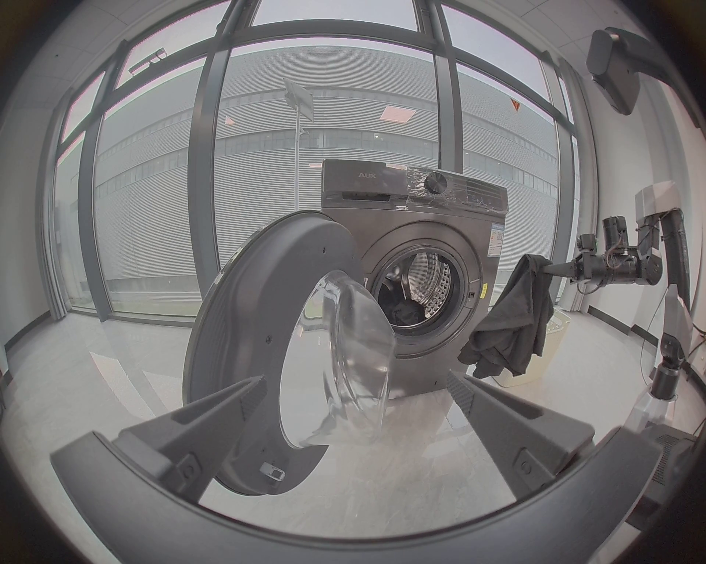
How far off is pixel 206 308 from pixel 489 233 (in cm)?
69.3

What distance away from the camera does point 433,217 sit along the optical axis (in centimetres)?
47.9

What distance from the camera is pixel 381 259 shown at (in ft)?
1.687

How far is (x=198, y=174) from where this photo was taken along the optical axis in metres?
0.796

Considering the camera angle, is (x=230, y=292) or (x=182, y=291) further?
(x=182, y=291)

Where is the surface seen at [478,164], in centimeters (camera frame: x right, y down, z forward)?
(86.3, -80.2, 103.0)

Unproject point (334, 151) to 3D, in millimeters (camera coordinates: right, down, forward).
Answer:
(-108, -763, 982)

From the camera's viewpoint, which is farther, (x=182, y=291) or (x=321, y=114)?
(x=182, y=291)

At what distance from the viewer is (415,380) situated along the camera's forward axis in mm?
678

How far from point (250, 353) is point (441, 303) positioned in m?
0.686

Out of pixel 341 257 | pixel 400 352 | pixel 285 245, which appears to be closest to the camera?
pixel 285 245

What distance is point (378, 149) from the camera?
100.4cm

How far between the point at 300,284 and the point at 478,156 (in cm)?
150.9

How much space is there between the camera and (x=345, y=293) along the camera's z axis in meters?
0.275

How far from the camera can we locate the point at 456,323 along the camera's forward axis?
2.016 ft

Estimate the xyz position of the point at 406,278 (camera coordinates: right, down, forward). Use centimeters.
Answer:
(24.1, -1.0, 84.3)

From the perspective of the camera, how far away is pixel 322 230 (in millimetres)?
222

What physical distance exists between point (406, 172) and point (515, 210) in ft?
4.623

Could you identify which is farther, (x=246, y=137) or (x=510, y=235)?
(x=510, y=235)

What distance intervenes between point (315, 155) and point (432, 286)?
96.3cm

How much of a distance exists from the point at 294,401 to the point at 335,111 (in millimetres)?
1369

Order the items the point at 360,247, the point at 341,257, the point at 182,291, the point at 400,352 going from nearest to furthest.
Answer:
the point at 341,257 < the point at 360,247 < the point at 400,352 < the point at 182,291

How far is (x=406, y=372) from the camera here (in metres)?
0.655
